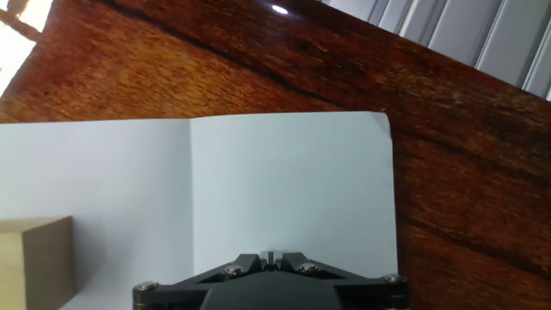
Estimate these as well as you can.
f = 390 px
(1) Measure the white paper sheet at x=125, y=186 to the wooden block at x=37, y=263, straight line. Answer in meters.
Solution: 0.072 metres
